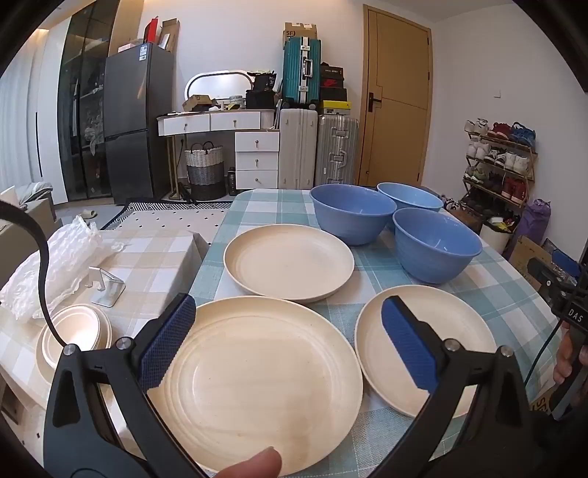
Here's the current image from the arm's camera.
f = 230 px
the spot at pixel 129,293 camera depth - 17in.
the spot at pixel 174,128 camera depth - 70in.
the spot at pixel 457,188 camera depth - 86in.
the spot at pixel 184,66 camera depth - 72in.
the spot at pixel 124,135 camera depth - 66in.
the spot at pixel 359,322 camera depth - 10in.
